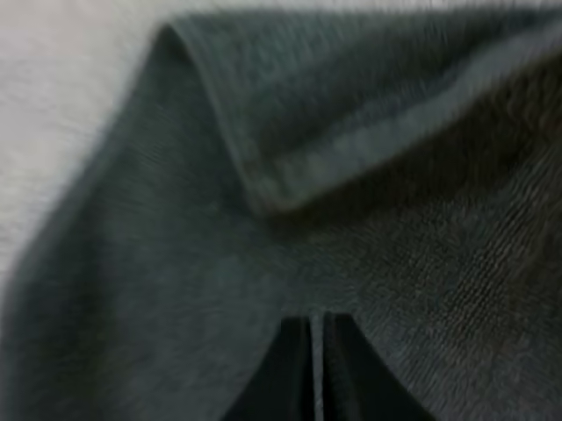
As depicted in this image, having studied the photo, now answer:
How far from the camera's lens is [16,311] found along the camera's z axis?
0.763 feet

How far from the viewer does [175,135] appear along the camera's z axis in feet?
0.685

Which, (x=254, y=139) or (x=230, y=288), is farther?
(x=230, y=288)

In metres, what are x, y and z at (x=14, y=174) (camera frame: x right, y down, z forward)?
(-0.110, -0.018, 0.217)

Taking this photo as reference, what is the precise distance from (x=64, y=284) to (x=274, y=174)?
0.124 meters

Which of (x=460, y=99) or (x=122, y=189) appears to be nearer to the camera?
(x=460, y=99)

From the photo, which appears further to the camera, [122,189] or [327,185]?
[122,189]

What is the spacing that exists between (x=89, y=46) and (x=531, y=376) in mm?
201

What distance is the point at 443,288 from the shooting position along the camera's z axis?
18.4 centimetres

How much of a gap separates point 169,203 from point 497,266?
0.121 metres

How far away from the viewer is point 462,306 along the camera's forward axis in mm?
183

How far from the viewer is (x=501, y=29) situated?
141mm

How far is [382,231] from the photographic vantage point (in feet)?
0.494

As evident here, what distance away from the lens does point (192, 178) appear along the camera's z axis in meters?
0.208

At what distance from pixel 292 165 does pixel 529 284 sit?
3.53 inches

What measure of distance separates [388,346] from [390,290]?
1.5 centimetres

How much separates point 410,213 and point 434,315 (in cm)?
5.3

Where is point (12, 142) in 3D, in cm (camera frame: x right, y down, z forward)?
(-11.1, -3.1, 21.9)

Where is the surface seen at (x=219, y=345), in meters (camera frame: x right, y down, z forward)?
(-0.027, 0.050, 0.212)

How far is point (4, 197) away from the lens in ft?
0.716

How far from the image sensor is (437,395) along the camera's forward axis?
18.4 cm
